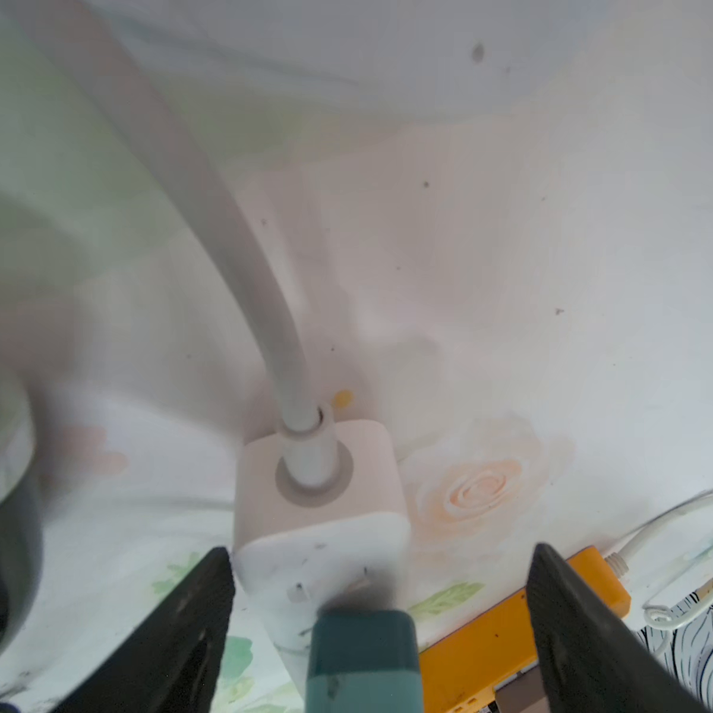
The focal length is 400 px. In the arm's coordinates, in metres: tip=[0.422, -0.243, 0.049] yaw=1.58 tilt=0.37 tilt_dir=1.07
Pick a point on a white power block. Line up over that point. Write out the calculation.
White power block: pixel (321, 512)
Going straight down, the gripper lands at: (385, 571)
Offset right in the image ≈ -0.012 m
Offset up in the image ≈ 0.021 m
Image right, in the arm's axes = (cos(yaw), sin(yaw)) = (cos(1.58), sin(1.58)) = (-0.009, 1.000)
Image up, in the arm's axes = (-sin(yaw), cos(yaw)) = (-1.000, -0.009)
Move = offset right · image right + offset up · image up = -0.012 · (-0.009, 1.000) + 0.021 · (-1.000, -0.009) = (-0.021, -0.012) m
Target = tip + move = (0.422, -0.243) + (-0.021, -0.012) = (0.401, -0.255) m
Length of the move = √((-0.021)² + (-0.012)²) = 0.024 m
Lined up to begin with (within 0.02 m)? 0.024 ≥ 0.02, so no
